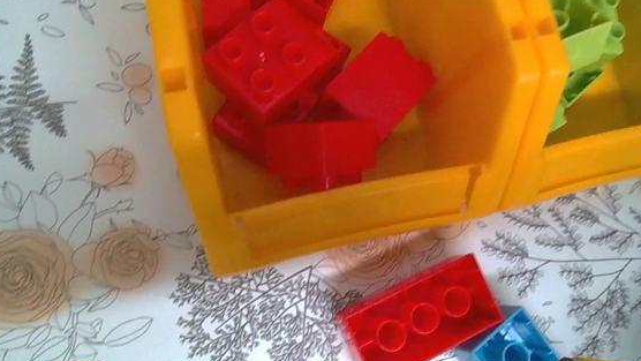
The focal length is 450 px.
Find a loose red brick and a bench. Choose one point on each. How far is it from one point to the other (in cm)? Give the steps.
Loose red brick: at (421, 317), depth ≈ 18.8 cm
Bench: at (53, 172), depth ≈ 19.1 cm
Offset across the image ≈ 16.8 cm
Depth offset = 19.1 - 18.8 = 0.3 cm
Total distance = √(offset across the image² + depth offset²) = √(16.8² + 0.3²) = 16.8 cm
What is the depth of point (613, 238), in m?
0.233
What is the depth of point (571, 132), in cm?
23.5
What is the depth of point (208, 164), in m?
0.134
